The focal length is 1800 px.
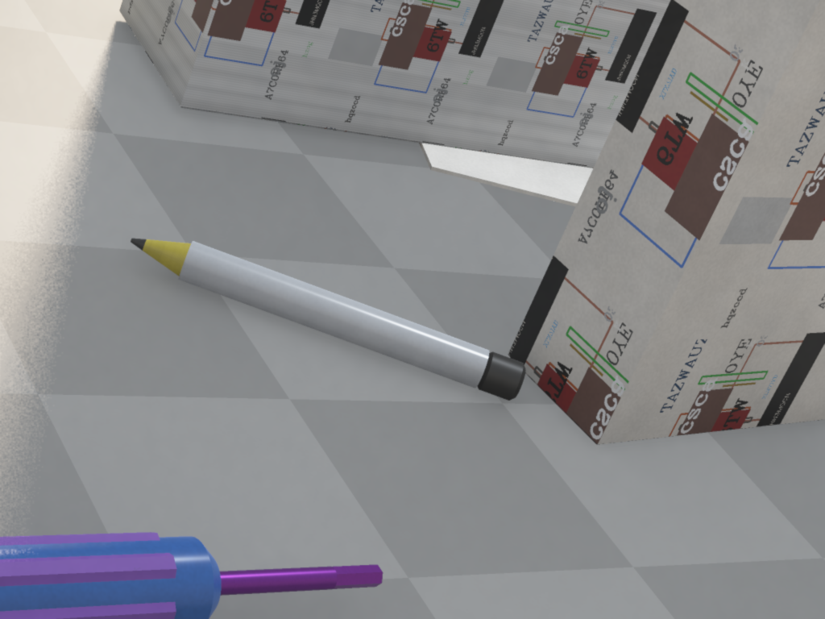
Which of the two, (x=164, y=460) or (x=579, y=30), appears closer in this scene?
(x=164, y=460)

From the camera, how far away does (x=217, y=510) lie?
1.114 feet

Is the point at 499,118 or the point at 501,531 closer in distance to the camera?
the point at 501,531

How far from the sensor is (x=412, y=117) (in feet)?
1.708

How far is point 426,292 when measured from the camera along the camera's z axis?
44.9cm

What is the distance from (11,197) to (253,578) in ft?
0.470

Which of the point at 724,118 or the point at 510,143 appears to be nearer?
the point at 724,118

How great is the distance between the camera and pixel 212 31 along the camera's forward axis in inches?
18.78

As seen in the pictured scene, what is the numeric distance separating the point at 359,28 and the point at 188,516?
0.200 meters

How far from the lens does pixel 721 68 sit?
0.382 metres

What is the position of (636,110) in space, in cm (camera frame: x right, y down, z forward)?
(5.0, -4.4, 40.1)

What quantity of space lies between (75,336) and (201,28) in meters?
0.133

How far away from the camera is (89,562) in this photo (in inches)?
11.23

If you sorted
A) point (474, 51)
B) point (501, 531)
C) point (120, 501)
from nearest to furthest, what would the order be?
point (120, 501) < point (501, 531) < point (474, 51)

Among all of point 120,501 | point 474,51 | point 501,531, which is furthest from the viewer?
point 474,51

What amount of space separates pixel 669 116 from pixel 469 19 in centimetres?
12.8

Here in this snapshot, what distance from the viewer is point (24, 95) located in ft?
1.516

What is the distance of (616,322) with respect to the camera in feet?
1.336

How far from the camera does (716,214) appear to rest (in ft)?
1.267

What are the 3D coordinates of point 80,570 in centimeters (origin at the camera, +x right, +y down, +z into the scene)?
(-5.2, 4.1, 28.4)

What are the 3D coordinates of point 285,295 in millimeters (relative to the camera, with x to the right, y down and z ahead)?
(-29, -3, 406)

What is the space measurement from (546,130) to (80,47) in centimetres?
14.1

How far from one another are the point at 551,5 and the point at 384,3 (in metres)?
0.053
